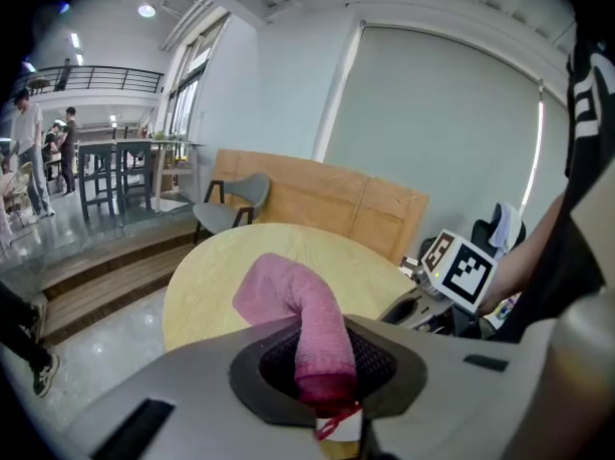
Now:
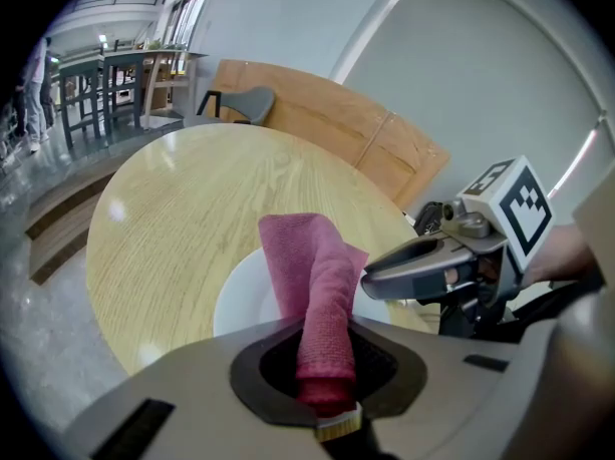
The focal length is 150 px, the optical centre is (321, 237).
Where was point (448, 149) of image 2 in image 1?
[426, 189]
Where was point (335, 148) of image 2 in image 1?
[329, 218]
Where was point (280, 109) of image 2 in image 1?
[276, 191]
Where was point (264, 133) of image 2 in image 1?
[271, 230]
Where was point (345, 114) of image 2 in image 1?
[331, 188]
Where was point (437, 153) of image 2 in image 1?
[417, 199]
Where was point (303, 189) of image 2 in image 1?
hidden
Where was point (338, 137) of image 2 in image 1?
[330, 208]
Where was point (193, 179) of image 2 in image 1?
[233, 290]
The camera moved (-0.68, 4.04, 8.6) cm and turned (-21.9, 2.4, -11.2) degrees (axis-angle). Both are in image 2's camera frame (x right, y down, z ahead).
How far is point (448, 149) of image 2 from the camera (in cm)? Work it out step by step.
In image 1: (426, 189)
Lens distortion: too large to triangulate
Depth by eye ≈ 73.8 cm
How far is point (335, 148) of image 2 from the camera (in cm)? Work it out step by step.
In image 1: (329, 218)
Lens distortion: too large to triangulate
Depth by eye ≈ 86.2 cm
